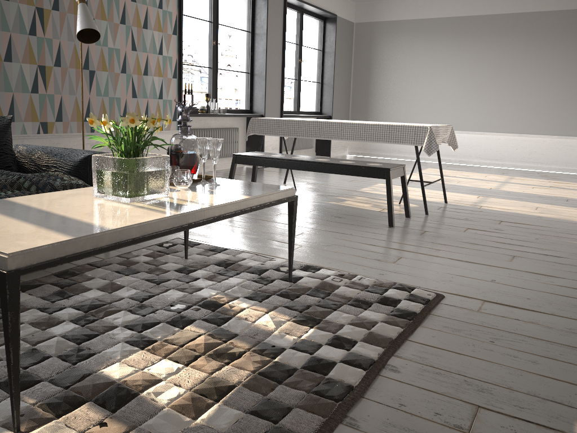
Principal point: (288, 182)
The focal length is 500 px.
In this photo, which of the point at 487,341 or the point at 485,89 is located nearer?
the point at 487,341

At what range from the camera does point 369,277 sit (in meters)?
2.70

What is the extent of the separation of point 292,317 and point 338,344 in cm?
29

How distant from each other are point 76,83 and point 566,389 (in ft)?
14.8

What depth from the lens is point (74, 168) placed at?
2.97 m

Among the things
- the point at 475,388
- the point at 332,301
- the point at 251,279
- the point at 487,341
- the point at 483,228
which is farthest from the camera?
the point at 483,228

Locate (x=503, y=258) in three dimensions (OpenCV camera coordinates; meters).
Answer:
(1.36, 0.48, 3.15)

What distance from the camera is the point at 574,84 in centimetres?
810

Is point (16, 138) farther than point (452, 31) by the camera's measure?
No

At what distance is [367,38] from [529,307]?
820 centimetres

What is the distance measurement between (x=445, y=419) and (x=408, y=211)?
288 cm

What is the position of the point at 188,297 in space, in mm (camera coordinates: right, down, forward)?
(-458, 526, 2281)

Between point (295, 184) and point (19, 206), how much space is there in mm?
4314

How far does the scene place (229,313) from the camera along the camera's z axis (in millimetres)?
2114

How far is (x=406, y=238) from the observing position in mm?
3558

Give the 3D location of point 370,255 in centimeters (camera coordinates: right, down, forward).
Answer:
(51, 46, 311)

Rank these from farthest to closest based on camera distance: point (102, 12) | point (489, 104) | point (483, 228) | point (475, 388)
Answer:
point (489, 104) > point (102, 12) > point (483, 228) > point (475, 388)

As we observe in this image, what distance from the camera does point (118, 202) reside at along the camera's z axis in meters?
1.93

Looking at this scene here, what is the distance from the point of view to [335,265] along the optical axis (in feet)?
9.43

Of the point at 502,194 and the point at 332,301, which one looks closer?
the point at 332,301

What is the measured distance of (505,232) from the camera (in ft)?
12.6

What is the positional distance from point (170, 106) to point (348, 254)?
343cm

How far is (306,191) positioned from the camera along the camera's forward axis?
5.48 metres
